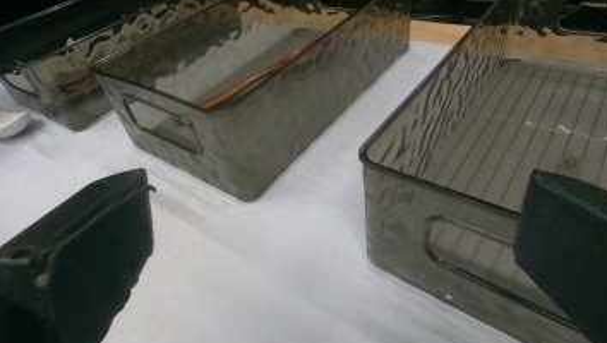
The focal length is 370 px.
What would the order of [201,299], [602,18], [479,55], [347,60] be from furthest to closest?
[602,18] → [347,60] → [479,55] → [201,299]

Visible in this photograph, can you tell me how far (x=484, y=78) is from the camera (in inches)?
11.96

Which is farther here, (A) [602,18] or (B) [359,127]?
(A) [602,18]

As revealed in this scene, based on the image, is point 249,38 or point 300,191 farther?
point 249,38

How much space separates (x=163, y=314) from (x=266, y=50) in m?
0.312

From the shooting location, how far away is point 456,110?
0.867ft

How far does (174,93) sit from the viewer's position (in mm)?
349

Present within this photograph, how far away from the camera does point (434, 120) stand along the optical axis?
23.0cm

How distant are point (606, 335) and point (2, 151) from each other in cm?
45.2

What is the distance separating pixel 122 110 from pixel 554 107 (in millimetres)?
333

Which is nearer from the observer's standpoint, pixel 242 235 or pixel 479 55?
pixel 242 235

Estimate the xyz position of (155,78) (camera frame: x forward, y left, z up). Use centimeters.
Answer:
(32.9, 13.3, 8.4)

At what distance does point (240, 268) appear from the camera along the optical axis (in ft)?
0.721

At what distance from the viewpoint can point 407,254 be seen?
7.06 inches

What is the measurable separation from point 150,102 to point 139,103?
34 mm

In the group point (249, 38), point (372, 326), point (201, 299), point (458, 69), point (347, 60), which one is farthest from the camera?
point (249, 38)

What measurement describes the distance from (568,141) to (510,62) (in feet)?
0.362

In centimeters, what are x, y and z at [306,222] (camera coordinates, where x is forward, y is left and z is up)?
(23.9, -0.2, -3.2)

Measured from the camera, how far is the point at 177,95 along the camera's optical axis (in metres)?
0.353

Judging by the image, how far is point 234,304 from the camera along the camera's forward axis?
20.4cm

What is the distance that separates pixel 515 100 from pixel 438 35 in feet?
0.505

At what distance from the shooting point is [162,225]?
9.98 inches

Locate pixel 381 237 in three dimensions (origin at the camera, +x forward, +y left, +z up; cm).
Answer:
(18.5, -3.8, -3.2)
